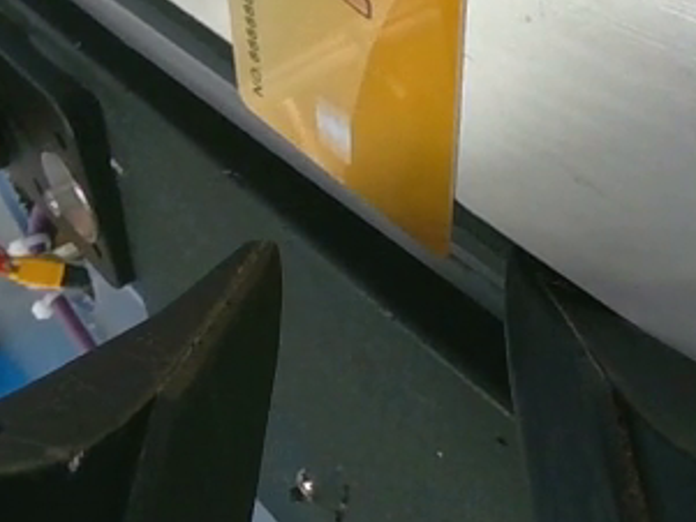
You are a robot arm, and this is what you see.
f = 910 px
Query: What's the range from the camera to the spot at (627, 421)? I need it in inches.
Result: I'd say 3.1 in.
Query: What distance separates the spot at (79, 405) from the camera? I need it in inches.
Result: About 3.3 in.
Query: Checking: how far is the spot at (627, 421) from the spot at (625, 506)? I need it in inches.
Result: Estimated: 0.3 in.
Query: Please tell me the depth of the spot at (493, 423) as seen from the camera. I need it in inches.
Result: Its depth is about 5.9 in.
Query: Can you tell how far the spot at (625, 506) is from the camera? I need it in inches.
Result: Its depth is about 2.9 in.
